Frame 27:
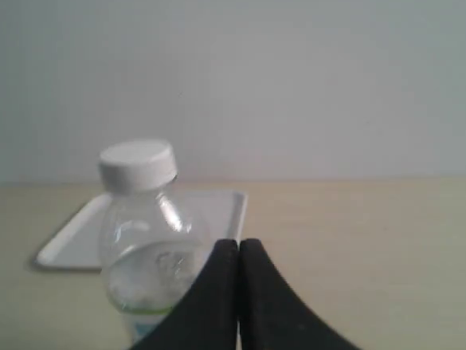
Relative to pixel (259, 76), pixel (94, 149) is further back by 8.7cm.
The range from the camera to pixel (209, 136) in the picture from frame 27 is 59.3cm.
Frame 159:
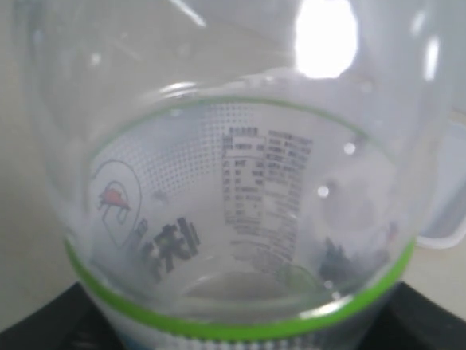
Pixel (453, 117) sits 37.9cm from the camera.
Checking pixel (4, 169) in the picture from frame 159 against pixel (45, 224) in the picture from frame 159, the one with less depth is pixel (45, 224) in the picture from frame 159.
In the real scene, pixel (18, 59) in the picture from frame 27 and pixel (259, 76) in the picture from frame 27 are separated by 34.2cm, point to point.
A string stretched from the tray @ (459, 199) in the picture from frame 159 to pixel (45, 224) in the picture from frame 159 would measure 27.8cm.
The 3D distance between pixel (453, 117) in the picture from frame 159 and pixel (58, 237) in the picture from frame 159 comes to 35.9cm.
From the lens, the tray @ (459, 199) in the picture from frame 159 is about 28.3cm away.
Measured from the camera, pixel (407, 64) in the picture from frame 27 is 50.4cm away.
